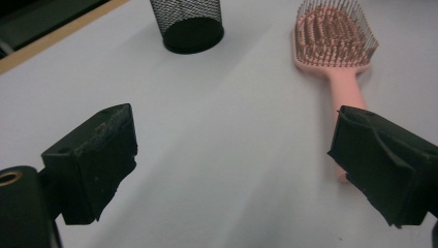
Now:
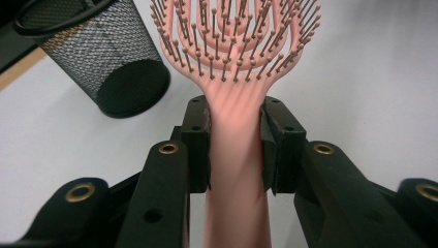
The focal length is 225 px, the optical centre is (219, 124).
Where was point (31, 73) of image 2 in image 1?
[97, 24]
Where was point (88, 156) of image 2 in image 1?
[160, 76]
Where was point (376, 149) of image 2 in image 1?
[386, 78]
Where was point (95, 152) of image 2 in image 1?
[166, 73]
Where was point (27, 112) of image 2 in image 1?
[99, 48]
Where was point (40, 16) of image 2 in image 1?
out of view
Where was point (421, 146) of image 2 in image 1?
[419, 77]
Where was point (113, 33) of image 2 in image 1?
out of view
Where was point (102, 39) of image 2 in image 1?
out of view
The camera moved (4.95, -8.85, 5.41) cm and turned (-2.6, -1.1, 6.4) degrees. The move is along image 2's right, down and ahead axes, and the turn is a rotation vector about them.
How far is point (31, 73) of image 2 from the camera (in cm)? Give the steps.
Match in image 1: (97, 24)
Lens distortion: small
Without the rotation = (97, 24) rotated by (2.6, 1.1, -6.4) degrees = (89, 27)
Disparity in x = 89 - 31 = 58 px
Pixels from centre = 89 - 219 = -130 px
Depth = (focal length · move right - pixels from centre · move ahead) / disparity = (225 · 4.95 - (-130) · 5.41) / 58 = (1113.75 - (-703.3)) / 58 = 1817.05 / 58 = 31.3 cm
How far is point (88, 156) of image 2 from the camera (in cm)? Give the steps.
Match in image 1: (160, 76)
Lens distortion: small
Without the rotation = (160, 76) rotated by (2.6, 1.1, -6.4) degrees = (158, 72)
Disparity in y = 72 - 156 = -84 px
Pixels from centre = 72 - 124 = -52 px
Depth = (focal length · move down - pixels from centre · move ahead) / disparity = (225 · (-8.85) - (-52) · 5.41) / (-84) = (-1991.25 - (-281.32)) / (-84) = -1709.93 / (-84) = 20.4 cm
